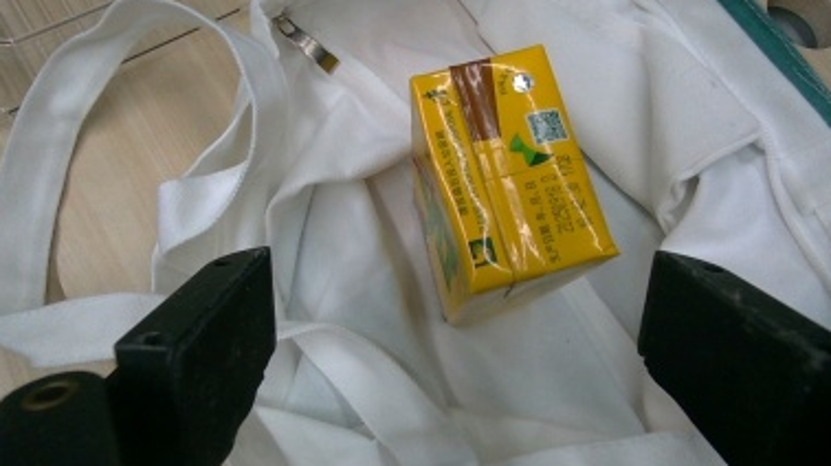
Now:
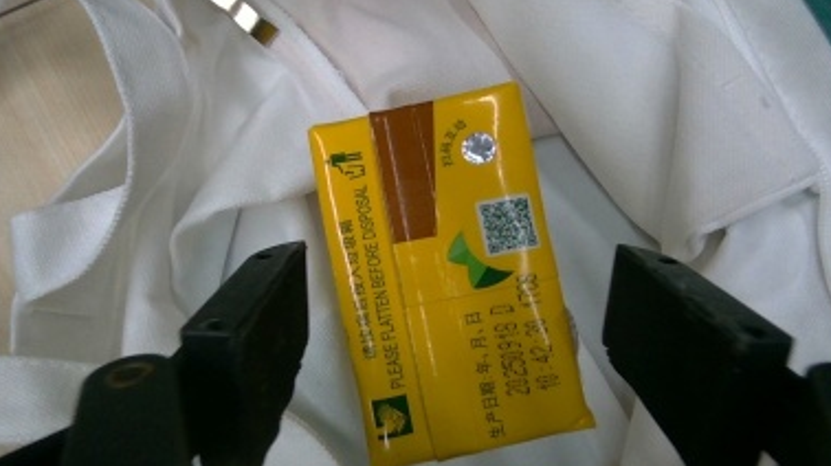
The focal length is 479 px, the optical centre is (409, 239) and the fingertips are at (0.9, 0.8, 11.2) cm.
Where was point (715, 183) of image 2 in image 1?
[685, 142]
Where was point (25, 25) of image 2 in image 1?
[136, 70]
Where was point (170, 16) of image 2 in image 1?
[270, 44]
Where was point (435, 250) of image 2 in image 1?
[502, 144]
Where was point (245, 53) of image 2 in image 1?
[313, 79]
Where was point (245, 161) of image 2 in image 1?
[323, 150]
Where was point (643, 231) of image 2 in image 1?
[637, 205]
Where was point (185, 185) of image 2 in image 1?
[277, 171]
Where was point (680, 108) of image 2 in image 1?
[652, 98]
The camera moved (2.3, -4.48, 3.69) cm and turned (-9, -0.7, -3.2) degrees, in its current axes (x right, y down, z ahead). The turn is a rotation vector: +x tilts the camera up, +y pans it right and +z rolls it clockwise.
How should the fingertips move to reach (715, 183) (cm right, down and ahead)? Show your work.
Same point in image 1: (685, 142)
Lens distortion: small
Without the rotation = (685, 142) rotated by (9, 0.7, 3.2) degrees = (713, 76)
Parallax in y = 76 - 183 = -107 px
Pixels from centre = 76 - 239 = -163 px
Depth = (focal length · move down - pixels from centre · move ahead) / parallax = (479 · (-4.48) - (-163) · 3.69) / (-107) = (-2145.92 - (-601.47)) / (-107) = -1544.45 / (-107) = 14.4 cm
Right of the camera = (x - centre x) · depth / focal length = (715 - 409) · 14.4 / 479 = 9.2 cm
Down from the camera = (y - centre y) · depth / focal length = (183 - 239) · 14.4 / 479 = -1.7 cm
Offset = (right, down, depth) - fingertips = (9.2, -1.7, 14.4) - (0.9, 0.8, 11.2) = (8.3, -2.5, 3.2) cm
Between the fingers? no
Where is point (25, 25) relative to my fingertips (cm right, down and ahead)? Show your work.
Same point in image 1: (136, 70)
Lens distortion: small
Without the rotation = (136, 70) rotated by (9, 0.7, 3.2) degrees = (136, -35)
Parallax in x = 136 - 25 = 111 px
Pixels from centre = 136 - 409 = -273 px
Depth = (focal length · move right - pixels from centre · move ahead) / parallax = (479 · 2.3 - (-273) · 3.69) / 111 = (1101.7 - (-1007.37)) / 111 = 2109.07 / 111 = 19.0 cm
Right of the camera ≈ -15.4 cm
Down from the camera ≈ -8.6 cm
Offset = (right, down, depth) - fingertips = (-15.4, -8.6, 19.0) - (0.9, 0.8, 11.2) = (-16.3, -9.4, 7.8) cm
Between the fingers? no
